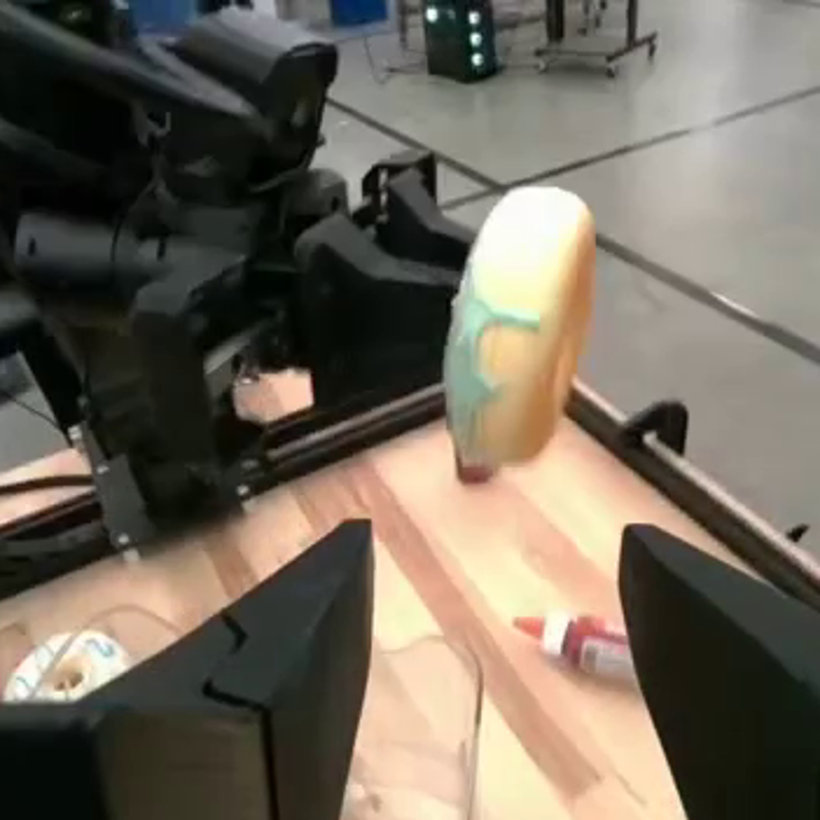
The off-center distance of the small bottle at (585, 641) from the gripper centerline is 9.4 cm right.
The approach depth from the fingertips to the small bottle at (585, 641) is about 33.1 cm.
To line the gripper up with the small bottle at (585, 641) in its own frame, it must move 26.0 cm down.
